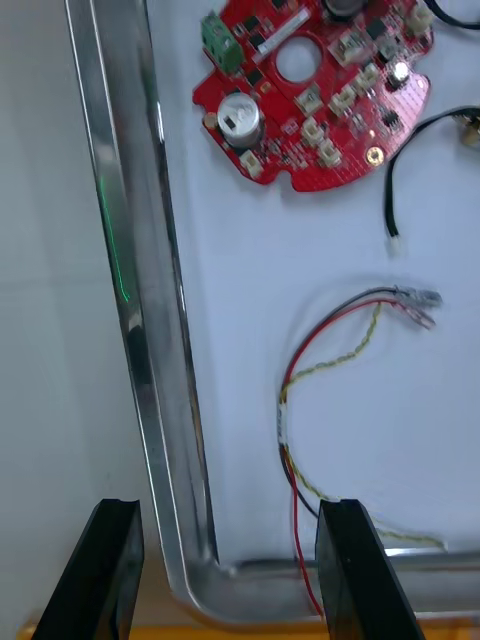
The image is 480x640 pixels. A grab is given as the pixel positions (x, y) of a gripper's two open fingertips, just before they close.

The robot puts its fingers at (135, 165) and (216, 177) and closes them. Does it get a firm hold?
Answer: No

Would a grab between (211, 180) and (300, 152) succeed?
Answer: No

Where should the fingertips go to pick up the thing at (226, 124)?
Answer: [[198, 145], [286, 108]]

